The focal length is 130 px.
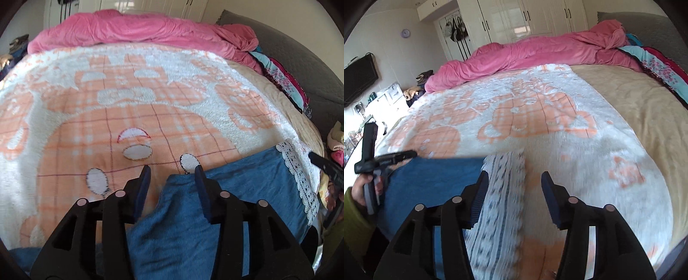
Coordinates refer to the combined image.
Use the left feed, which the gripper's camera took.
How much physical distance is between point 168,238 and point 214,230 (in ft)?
0.155

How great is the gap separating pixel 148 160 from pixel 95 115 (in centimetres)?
10.7

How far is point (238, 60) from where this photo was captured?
744 mm

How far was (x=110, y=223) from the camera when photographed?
50 mm

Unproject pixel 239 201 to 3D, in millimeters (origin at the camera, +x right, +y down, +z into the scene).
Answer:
(40, 38, 65)

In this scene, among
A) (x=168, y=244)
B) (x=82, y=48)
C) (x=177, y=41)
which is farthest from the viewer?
(x=177, y=41)

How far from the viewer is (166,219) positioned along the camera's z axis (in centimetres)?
10.0

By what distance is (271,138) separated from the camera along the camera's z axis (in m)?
0.247

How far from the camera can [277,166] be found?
0.176m

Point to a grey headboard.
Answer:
(301, 56)

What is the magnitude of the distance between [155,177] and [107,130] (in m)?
0.091

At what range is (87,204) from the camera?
2.39 inches

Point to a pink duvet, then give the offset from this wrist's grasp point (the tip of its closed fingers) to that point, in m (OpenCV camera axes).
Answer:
[137,29], offset (-0.158, -0.539, 0.326)

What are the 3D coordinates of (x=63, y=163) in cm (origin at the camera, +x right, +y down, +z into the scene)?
(-13.0, 3.1, 11.8)

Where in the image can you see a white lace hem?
[298, 173]

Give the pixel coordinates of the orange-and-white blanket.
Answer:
(150,103)

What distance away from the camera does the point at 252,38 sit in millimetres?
696

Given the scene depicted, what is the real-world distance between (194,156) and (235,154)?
0.244 feet

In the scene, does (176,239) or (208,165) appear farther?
(208,165)

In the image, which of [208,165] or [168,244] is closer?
[168,244]

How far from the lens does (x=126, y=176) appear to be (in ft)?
0.441
